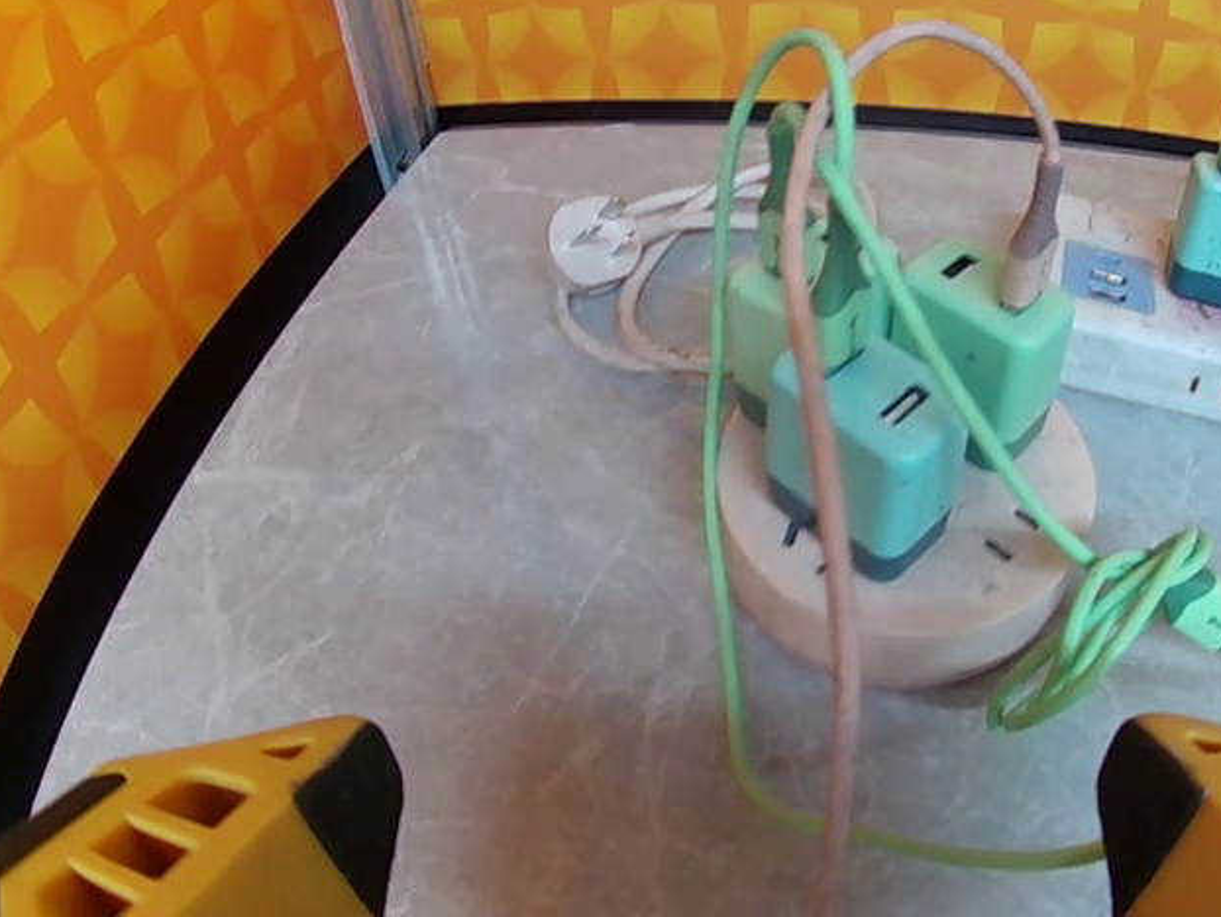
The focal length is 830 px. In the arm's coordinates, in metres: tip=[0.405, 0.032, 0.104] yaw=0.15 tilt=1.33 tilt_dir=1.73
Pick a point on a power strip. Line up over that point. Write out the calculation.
Power strip: at (1153, 346)
Going straight down, the gripper lands at: (765, 897)
Error right in the picture ≈ 0.130 m
Error up in the picture ≈ 0.147 m
Picture right, in the arm's axes = (cos(yaw), sin(yaw)) = (cos(0.15), sin(0.15)) = (0.989, 0.149)
Picture up, in the arm's axes = (-sin(yaw), cos(yaw)) = (-0.149, 0.989)
Move = error right × picture right + error up × picture up = 0.130 × (0.989, 0.149) + 0.147 × (-0.149, 0.989) = (0.107, 0.165) m
New position = tip + move = (0.405, 0.032) + (0.107, 0.165) = (0.512, 0.197) m
Distance to move = √(0.107² + 0.165²) = 0.197 m
Lined up before the move (within 0.02 m)? 0.197 ≥ 0.02, so no
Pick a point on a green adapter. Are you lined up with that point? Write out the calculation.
Green adapter: at (1006, 350)
Going straight down, the gripper lands at: (765, 897)
Error right in the picture ≈ 0.058 m
Error up in the picture ≈ 0.098 m
Picture right, in the arm's axes = (cos(yaw), sin(yaw)) = (cos(0.15), sin(0.15)) = (0.989, 0.149)
Picture up, in the arm's axes = (-sin(yaw), cos(yaw)) = (-0.149, 0.989)
Move = error right × picture right + error up × picture up = 0.058 × (0.989, 0.149) + 0.098 × (-0.149, 0.989) = (0.043, 0.106) m
New position = tip + move = (0.405, 0.032) + (0.043, 0.106) = (0.448, 0.138) m
Distance to move = √(0.043² + 0.106²) = 0.114 m
Lined up (within 0.02 m)? 0.114 ≥ 0.02, so no
